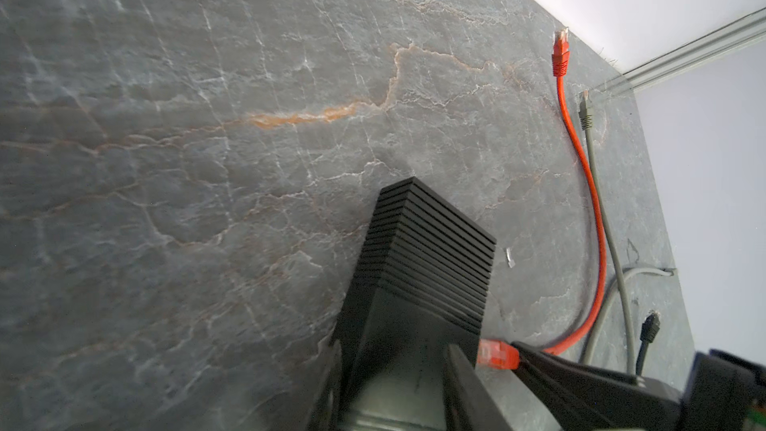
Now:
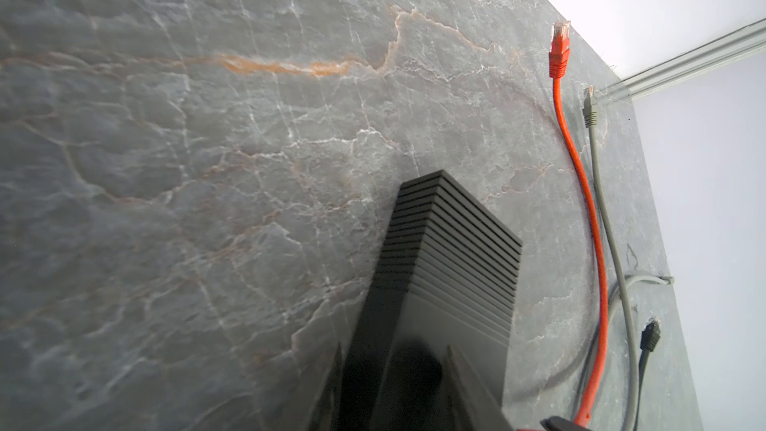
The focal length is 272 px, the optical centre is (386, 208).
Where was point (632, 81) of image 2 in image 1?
[634, 73]
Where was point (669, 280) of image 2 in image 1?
[672, 272]
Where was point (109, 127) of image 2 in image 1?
[174, 188]
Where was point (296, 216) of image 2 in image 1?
[317, 243]
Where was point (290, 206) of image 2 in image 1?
[312, 236]
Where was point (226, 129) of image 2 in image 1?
[259, 178]
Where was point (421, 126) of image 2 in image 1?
[421, 151]
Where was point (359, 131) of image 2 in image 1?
[366, 164]
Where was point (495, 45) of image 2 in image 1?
[489, 63]
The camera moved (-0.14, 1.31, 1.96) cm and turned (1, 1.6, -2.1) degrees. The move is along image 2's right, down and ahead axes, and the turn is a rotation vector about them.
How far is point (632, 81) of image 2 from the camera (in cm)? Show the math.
Match in image 1: (634, 73)
Lens distortion: small, but non-square pixels can throw off triangulation
Estimated depth ≈ 56.8 cm
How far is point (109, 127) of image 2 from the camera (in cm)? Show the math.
Match in image 1: (174, 188)
Lens distortion: small
With the camera's turn undone = (174, 188) rotated by (-1, -1.6, 2.1) degrees = (163, 184)
Parallax in y = 184 − 127 = 57 px
Pixels from centre = 184 − 208 = -24 px
Depth = (focal length × move down − pixels from centre × move ahead) ÷ parallax = (272 × 1.31 − (-24) × 1.96) ÷ 57 = (356.32 − (-47.04)) ÷ 57 = 403.36 ÷ 57 = 7.1 cm
